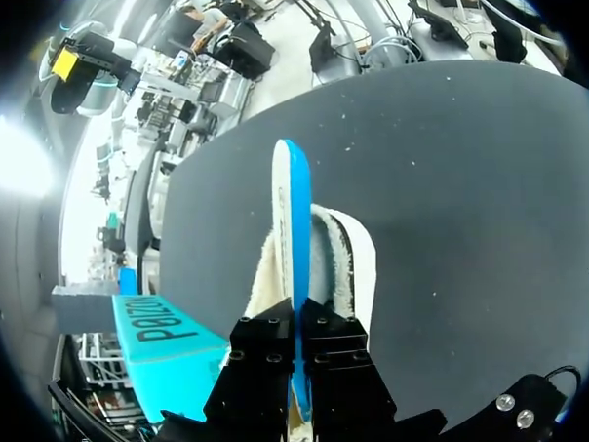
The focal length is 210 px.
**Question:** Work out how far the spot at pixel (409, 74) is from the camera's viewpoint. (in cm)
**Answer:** 15.0 cm

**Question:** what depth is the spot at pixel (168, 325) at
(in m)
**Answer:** 0.276 m

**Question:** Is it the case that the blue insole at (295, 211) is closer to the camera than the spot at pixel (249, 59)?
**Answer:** Yes

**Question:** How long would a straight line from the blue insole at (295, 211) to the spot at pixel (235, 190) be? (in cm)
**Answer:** 21.3 cm

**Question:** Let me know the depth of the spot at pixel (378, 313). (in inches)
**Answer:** 5.7 in

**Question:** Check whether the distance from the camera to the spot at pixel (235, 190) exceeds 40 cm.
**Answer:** No

